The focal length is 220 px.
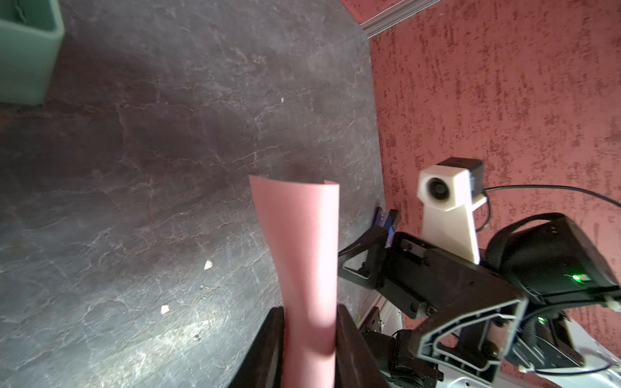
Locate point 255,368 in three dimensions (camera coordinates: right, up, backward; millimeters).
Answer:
(-15, -47, -62)

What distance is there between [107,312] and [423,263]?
0.265 meters

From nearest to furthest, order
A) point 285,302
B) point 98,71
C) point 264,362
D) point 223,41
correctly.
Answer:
point 264,362, point 285,302, point 98,71, point 223,41

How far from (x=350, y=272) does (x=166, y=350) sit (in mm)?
177

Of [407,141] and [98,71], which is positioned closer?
[98,71]

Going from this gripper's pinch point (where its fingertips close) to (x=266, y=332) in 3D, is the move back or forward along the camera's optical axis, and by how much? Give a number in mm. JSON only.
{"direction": "back", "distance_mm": 18}

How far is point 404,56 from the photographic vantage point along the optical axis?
2.144 ft

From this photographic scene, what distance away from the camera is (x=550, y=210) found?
1.681 ft

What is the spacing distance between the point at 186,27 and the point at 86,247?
0.688ft

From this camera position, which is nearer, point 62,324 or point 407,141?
point 62,324

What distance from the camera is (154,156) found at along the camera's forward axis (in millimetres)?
193

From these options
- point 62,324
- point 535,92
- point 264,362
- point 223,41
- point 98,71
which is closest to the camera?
point 264,362

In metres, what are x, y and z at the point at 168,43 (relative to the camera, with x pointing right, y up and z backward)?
(-0.135, 0.134, -0.209)

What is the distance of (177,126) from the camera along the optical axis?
0.689ft

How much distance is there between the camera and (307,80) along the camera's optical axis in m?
0.399

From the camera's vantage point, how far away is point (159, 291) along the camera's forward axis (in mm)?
188

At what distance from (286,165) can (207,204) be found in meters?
0.136

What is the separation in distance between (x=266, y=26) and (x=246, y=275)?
0.328m

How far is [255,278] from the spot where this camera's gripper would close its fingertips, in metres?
0.195

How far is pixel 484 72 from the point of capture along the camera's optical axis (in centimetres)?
55.4

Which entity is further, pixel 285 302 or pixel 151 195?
pixel 151 195

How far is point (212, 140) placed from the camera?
0.238 metres

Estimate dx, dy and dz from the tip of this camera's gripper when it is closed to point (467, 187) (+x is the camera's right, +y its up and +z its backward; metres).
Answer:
(0.126, 0.054, -0.077)

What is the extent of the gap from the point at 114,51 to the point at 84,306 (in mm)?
182

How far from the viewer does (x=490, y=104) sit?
21.78 inches

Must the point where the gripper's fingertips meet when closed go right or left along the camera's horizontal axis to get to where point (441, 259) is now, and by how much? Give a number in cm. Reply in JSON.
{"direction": "right", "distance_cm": 11.9}

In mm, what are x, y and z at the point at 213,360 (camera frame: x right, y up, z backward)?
(-96, -160, -221)
